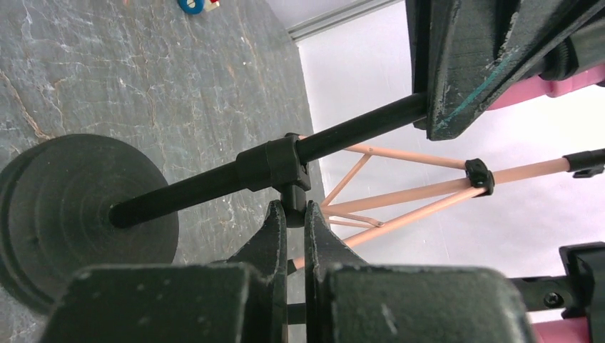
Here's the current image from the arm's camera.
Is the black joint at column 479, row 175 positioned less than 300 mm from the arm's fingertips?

nope

